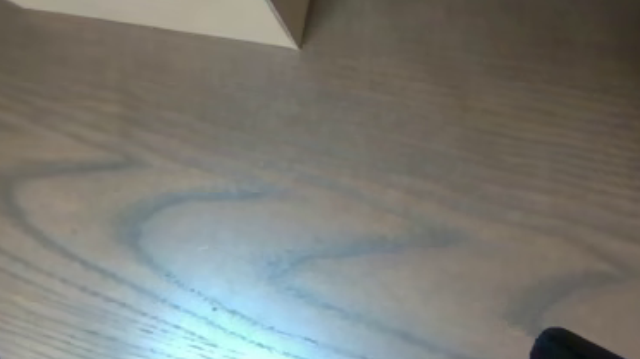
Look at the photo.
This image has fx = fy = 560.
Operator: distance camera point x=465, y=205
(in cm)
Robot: 32.1 cm.
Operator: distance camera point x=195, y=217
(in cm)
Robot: 33.7 cm.
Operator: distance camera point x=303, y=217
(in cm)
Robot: 33.0 cm.
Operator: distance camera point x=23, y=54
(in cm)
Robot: 35.1 cm.
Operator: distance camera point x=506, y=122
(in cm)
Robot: 32.0 cm.
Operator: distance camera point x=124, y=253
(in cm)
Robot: 34.1 cm.
